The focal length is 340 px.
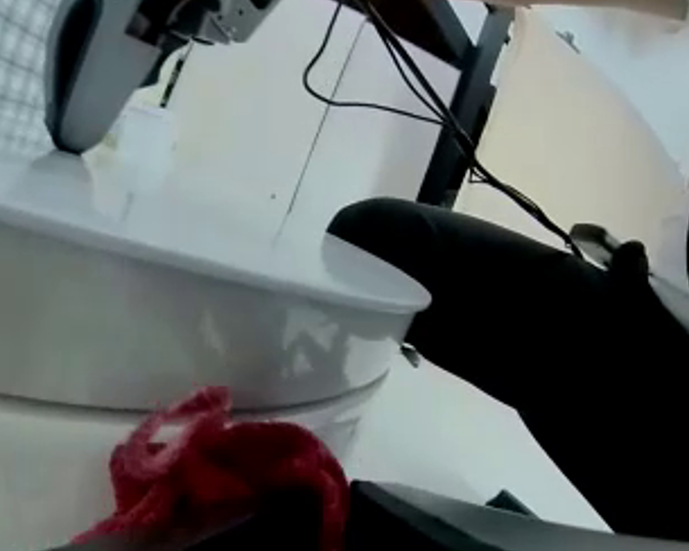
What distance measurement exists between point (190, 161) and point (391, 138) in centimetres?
119.2

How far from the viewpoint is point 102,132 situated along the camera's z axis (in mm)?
168

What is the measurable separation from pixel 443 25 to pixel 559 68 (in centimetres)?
101.1

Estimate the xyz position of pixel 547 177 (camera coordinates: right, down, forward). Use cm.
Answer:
(102.4, -51.4, 156.7)

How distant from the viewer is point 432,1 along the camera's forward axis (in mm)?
2062

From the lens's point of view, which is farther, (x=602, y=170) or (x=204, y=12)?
(x=602, y=170)

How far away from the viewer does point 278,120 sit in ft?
6.150

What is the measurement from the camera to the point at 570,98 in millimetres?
1536

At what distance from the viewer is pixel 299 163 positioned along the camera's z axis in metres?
1.941

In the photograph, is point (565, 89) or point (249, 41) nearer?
point (565, 89)

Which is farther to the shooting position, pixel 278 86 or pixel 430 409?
pixel 278 86

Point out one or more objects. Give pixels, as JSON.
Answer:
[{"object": "bunched red cloth", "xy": [211, 466]}]

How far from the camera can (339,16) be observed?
1.855 m

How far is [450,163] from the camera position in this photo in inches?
85.05

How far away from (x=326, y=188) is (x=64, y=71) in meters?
1.896

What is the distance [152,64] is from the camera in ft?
0.535

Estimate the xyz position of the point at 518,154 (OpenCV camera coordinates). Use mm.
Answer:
(824, -589, 1500)

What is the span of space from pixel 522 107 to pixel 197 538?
187.7 cm
